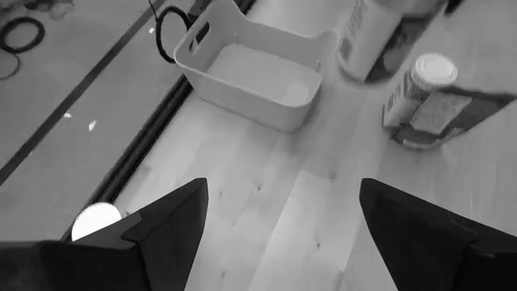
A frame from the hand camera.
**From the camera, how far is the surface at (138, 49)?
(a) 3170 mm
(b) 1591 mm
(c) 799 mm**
b

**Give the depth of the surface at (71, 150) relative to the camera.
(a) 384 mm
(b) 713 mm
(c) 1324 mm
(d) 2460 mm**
c

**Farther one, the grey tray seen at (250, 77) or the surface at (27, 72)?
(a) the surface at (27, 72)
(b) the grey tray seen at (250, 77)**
a

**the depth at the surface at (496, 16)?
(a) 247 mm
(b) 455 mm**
b

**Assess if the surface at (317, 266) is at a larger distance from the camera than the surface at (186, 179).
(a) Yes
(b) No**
b

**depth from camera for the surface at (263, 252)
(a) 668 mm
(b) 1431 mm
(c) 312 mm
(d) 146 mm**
c

